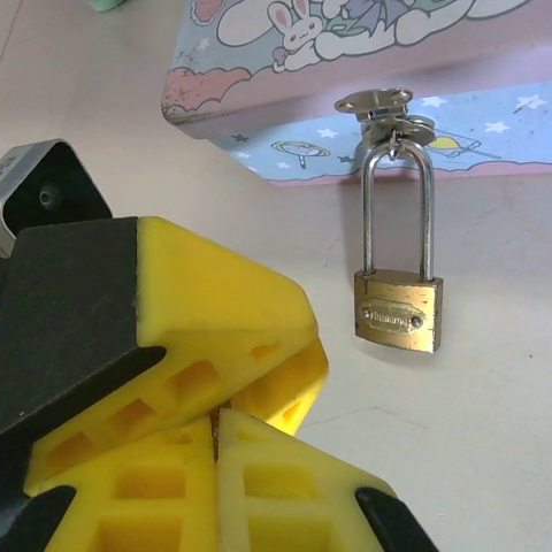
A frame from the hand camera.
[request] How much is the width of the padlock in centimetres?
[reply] 2.4 cm
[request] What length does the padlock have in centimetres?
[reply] 7.2 cm
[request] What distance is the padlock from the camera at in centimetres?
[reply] 15.8 cm
